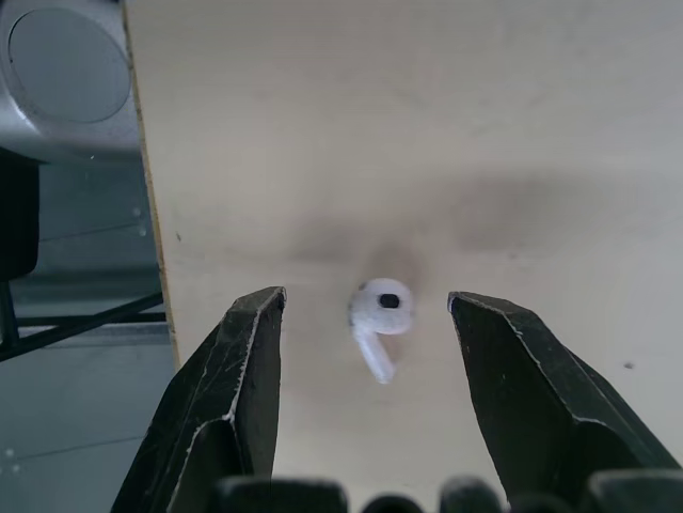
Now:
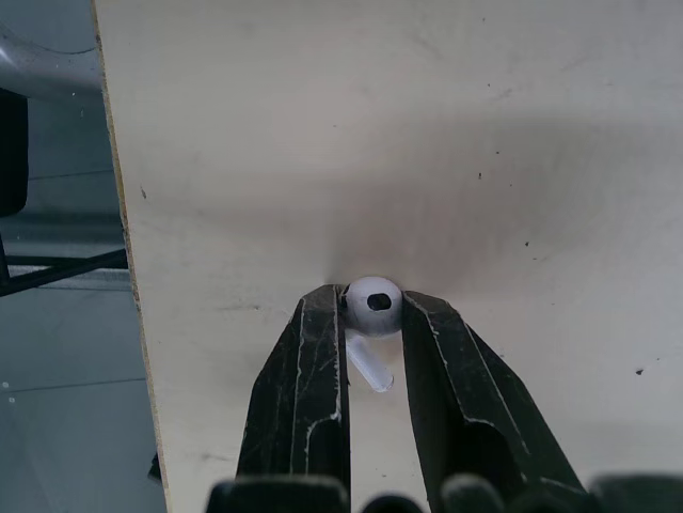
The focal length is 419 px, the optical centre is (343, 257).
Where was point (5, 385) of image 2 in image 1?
[9, 452]
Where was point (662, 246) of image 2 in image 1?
[633, 253]
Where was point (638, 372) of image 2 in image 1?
[627, 367]
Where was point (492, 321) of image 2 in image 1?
hidden
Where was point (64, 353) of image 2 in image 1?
[70, 413]
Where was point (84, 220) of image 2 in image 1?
[90, 278]
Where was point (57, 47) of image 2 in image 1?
[80, 118]
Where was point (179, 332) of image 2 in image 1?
hidden
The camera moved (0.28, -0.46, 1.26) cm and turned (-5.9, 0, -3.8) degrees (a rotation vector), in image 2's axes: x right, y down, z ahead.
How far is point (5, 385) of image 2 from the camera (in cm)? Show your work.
Same point in image 1: (9, 452)
Lens distortion: small
Corrected for the turn = (9, 452) rotated by (5.9, 0, 3.8) degrees = (11, 380)
Shift in x = 11 − 5 = 6 px, too small to triangulate
Estimated depth ≈ 85.8 cm
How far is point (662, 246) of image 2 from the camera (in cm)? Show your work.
Same point in image 1: (633, 253)
Lens distortion: small
Corrected for the turn = (633, 253) rotated by (5.9, 0, 3.8) degrees = (635, 229)
Shift in x = 635 − 662 = -27 px
Pixels from centre = 635 − 343 = 292 px
Depth = (focal length × move right − pixels from centre × move ahead) ÷ shift = (419 × 0.28 − 292 × 1.26) ÷ (-27) = (117.32 − 367.92) ÷ (-27) = -250.6 ÷ (-27) = 9.3 cm
